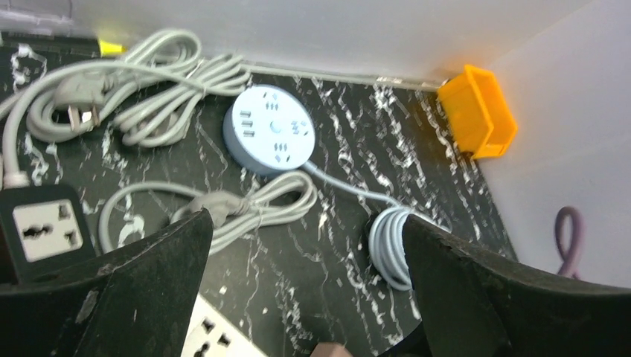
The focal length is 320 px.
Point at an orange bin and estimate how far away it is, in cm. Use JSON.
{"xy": [480, 111], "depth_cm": 61.3}
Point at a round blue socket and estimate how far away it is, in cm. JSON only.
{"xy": [269, 130], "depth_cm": 36.9}
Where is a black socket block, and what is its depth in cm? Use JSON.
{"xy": [45, 230], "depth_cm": 20.9}
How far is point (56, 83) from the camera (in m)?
0.261
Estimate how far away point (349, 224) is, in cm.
42.8
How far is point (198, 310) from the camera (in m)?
0.262
